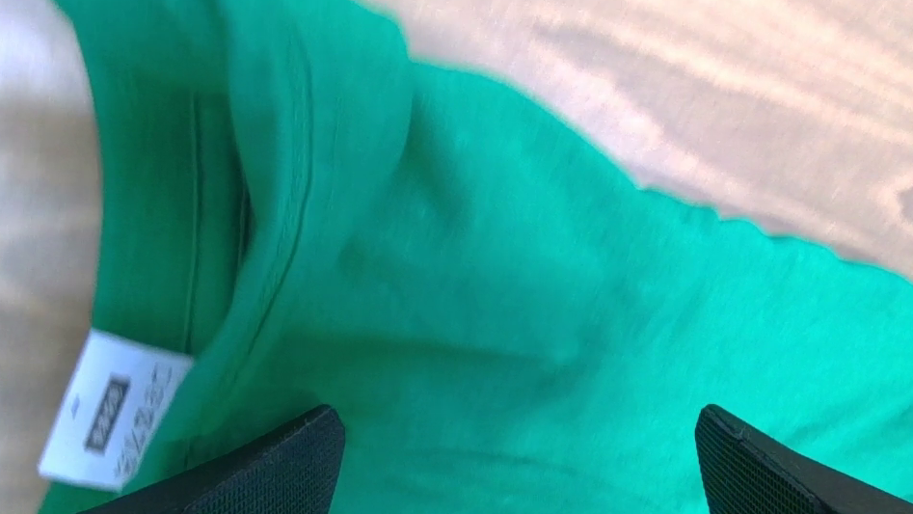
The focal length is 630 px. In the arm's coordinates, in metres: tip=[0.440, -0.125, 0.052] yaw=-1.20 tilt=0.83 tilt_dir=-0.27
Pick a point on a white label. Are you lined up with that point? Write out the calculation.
White label: at (129, 374)
Going straight down, the gripper lands at: (463, 388)
Offset right in the image ≈ -0.076 m
Offset up in the image ≈ 0.017 m
Image right, in the arm's axes = (cos(yaw), sin(yaw)) = (cos(-1.20), sin(-1.20)) = (0.362, -0.932)
Image up, in the arm's axes = (-sin(yaw), cos(yaw)) = (0.932, 0.362)
Move = offset right × image right + offset up × image up = -0.076 × (0.362, -0.932) + 0.017 × (0.932, 0.362) = (-0.012, 0.077) m
Target = tip + move = (0.440, -0.125) + (-0.012, 0.077) = (0.428, -0.048) m
Length of the move = √((-0.012)² + 0.077²) = 0.078 m
Lined up (within 0.02 m)? 0.078 ≥ 0.02, so no
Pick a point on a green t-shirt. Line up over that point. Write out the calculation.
Green t-shirt: at (446, 285)
Going straight down, the gripper lands at: (463, 388)
Offset right in the image ≈ -0.006 m
Offset up in the image ≈ 0.029 m
Image right, in the arm's axes = (cos(yaw), sin(yaw)) = (cos(-1.20), sin(-1.20)) = (0.362, -0.932)
Image up, in the arm's axes = (-sin(yaw), cos(yaw)) = (0.932, 0.362)
Move = offset right × image right + offset up × image up = -0.006 × (0.362, -0.932) + 0.029 × (0.932, 0.362) = (0.025, 0.016) m
Target = tip + move = (0.440, -0.125) + (0.025, 0.016) = (0.465, -0.109) m
Length of the move = √(0.025² + 0.016²) = 0.030 m
Already lined up (within 0.02 m)? 0.030 ≥ 0.02, so no
